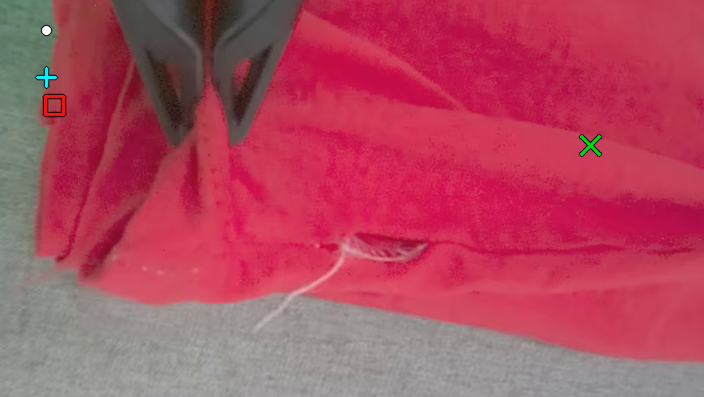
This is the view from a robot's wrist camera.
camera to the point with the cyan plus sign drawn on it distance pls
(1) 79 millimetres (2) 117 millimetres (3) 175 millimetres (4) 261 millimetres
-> (2) 117 millimetres
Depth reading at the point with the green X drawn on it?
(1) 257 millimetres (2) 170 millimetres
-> (2) 170 millimetres
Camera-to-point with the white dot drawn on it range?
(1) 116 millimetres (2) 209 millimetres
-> (1) 116 millimetres
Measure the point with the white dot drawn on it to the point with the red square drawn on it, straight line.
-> 18 millimetres
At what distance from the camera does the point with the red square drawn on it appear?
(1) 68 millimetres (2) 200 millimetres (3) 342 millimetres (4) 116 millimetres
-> (4) 116 millimetres
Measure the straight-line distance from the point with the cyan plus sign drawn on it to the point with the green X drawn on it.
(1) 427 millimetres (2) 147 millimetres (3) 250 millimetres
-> (2) 147 millimetres
